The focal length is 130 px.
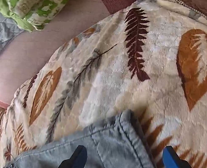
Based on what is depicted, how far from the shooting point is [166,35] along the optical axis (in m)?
0.21

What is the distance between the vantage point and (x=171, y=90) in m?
0.16

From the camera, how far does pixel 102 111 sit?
202 mm

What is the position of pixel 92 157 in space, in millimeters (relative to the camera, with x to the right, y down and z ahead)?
(-19, 107, 169)

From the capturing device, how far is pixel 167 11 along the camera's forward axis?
240 mm

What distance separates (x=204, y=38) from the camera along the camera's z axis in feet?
0.55

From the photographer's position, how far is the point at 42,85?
0.36 meters

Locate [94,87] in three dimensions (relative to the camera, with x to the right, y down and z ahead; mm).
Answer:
(-17, 6, 233)

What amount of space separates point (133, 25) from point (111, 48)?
0.08 metres

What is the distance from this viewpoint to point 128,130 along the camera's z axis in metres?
0.16

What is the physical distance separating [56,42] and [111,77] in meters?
0.28

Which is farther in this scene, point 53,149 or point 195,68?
point 53,149

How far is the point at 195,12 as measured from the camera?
208mm

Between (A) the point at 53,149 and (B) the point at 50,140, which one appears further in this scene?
(B) the point at 50,140

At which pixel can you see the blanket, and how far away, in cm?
[163,90], 16.8 cm

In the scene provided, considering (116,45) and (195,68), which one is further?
(116,45)

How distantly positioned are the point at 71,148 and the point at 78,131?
3.3cm

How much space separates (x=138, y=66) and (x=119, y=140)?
0.400 ft
